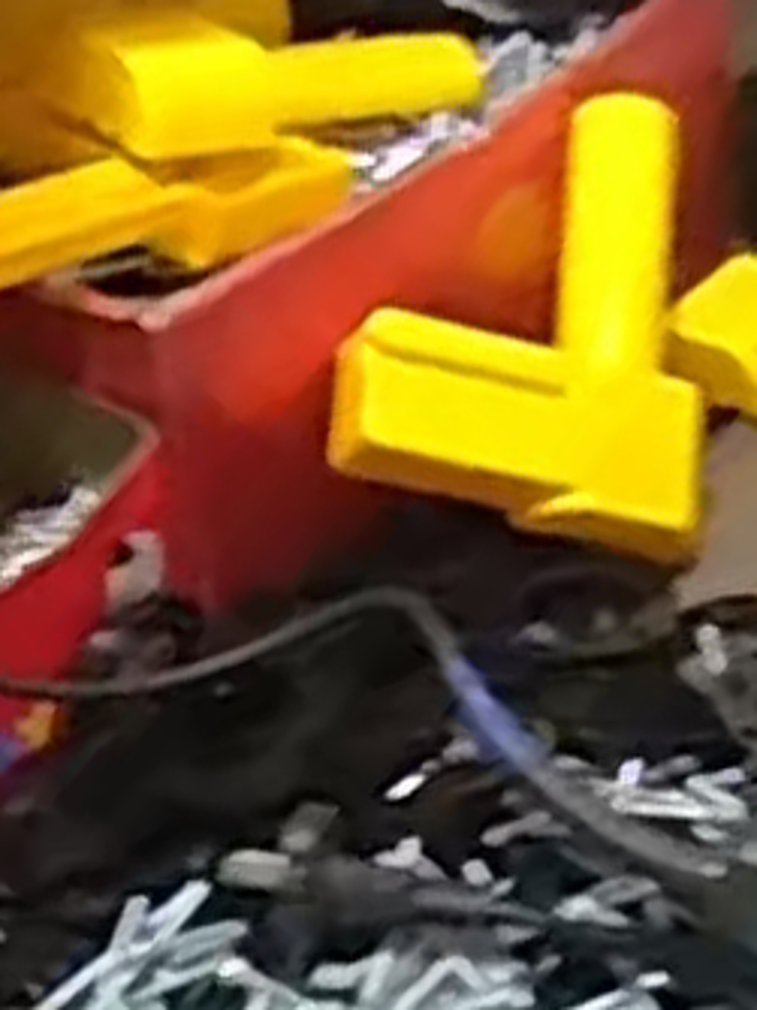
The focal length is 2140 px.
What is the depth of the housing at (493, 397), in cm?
64.9
